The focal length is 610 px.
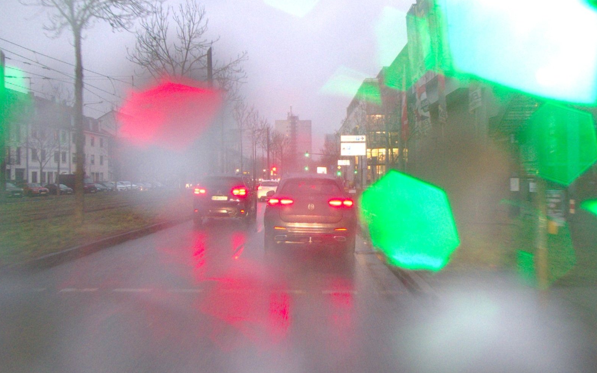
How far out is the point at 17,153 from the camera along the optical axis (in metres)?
81.4

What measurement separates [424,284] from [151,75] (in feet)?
71.9

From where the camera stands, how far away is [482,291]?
8270mm

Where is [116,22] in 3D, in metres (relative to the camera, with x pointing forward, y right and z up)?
(17.43, -5.15, 4.41)

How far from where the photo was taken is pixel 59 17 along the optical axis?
16.6m

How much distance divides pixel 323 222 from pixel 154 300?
443cm

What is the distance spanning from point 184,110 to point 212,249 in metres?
11.3

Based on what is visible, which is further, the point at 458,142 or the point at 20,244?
the point at 458,142

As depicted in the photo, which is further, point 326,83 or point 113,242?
point 326,83

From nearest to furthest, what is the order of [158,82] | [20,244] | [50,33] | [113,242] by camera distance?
[20,244] → [113,242] → [50,33] → [158,82]

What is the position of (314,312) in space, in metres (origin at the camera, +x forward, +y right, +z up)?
(11.35, 0.29, -2.21)

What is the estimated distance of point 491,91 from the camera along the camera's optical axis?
161 feet

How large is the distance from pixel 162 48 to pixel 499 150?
30.9 m

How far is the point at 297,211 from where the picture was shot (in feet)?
37.8

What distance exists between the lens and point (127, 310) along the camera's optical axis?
7118mm

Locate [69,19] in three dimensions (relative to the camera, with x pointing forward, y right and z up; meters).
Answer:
(15.92, -5.89, 4.10)

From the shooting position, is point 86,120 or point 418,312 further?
point 86,120

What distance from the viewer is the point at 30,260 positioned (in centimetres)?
1044

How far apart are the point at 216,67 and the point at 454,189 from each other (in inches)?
1369

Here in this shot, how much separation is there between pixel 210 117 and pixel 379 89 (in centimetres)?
1808

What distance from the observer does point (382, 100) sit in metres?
42.2

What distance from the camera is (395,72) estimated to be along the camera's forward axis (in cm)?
4805

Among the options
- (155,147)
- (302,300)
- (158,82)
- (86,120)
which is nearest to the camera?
(302,300)
